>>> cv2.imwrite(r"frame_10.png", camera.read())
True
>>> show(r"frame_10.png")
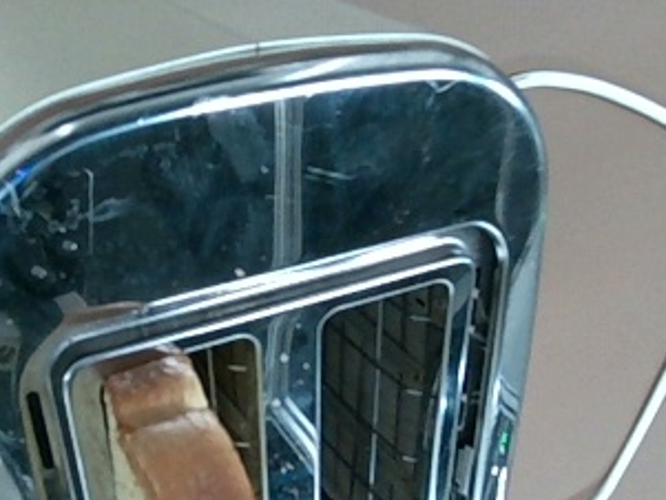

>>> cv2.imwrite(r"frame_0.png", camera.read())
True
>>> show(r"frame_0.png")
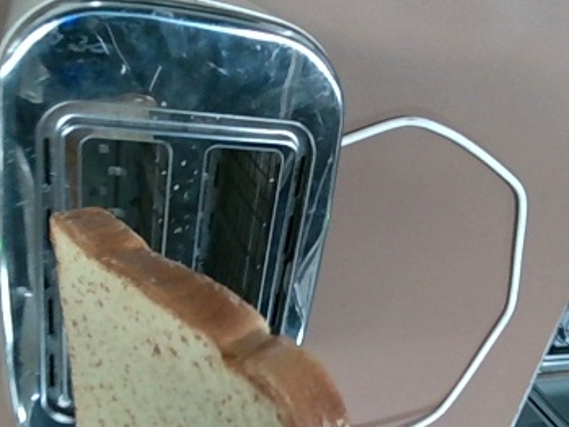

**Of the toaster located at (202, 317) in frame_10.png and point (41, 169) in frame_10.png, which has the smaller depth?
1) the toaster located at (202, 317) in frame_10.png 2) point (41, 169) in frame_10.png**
2) point (41, 169) in frame_10.png

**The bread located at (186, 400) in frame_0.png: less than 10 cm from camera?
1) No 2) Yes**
1) No

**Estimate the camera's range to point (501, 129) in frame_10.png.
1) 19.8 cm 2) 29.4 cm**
1) 19.8 cm

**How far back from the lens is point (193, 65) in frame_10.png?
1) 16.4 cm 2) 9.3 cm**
1) 16.4 cm

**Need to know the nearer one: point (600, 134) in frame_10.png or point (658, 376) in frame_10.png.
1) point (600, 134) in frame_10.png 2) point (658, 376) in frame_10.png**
1) point (600, 134) in frame_10.png

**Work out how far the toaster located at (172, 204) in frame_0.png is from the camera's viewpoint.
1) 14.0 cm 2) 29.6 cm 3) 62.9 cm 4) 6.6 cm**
2) 29.6 cm

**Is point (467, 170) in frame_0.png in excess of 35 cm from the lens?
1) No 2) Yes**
2) Yes

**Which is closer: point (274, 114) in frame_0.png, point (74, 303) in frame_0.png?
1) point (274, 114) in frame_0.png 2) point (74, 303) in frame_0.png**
2) point (74, 303) in frame_0.png

